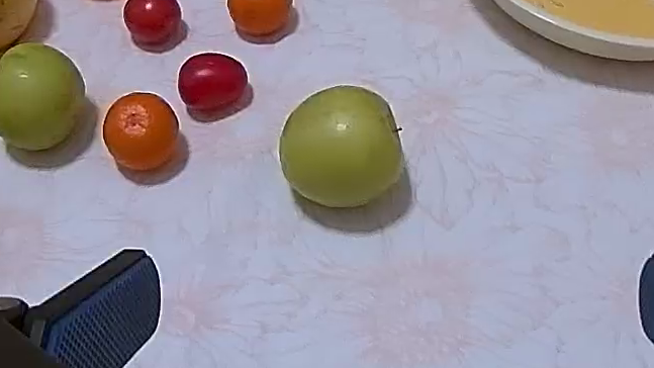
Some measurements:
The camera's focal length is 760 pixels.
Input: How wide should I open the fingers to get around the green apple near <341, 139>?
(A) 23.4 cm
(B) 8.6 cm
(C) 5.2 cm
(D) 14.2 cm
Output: C
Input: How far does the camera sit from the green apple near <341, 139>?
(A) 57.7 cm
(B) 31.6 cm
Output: B
